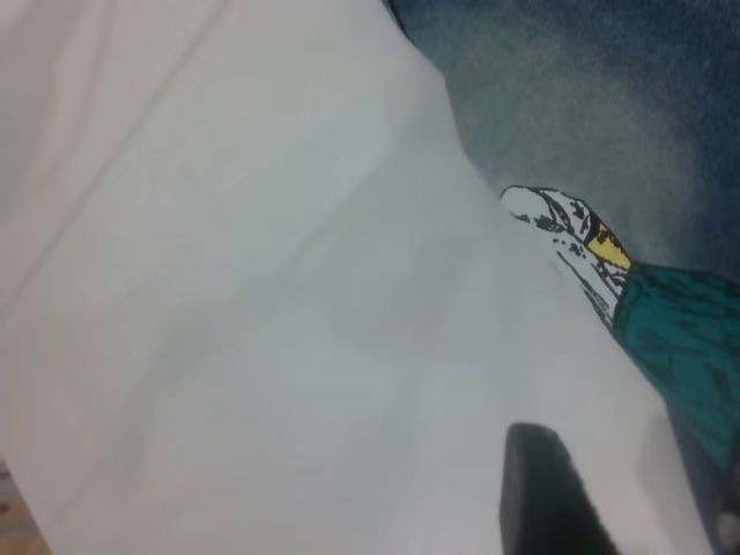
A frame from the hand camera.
Looking at the spot at pixel (130, 497) and the spot at pixel (367, 510), the one further back is the spot at pixel (130, 497).
Between the spot at pixel (41, 353) and the spot at pixel (331, 490), the object deeper in the scene is the spot at pixel (41, 353).
The image puts the spot at pixel (76, 354) at a depth of 13.9 inches.
Measured in 3D, the distance from the spot at pixel (331, 490) to the spot at pixel (367, 510) is 0.7 inches.
The distance from the camera to the spot at pixel (50, 538) comes out to 13.6 inches.
The estimated depth of the spot at pixel (249, 171) from the camera is 12.6 inches.
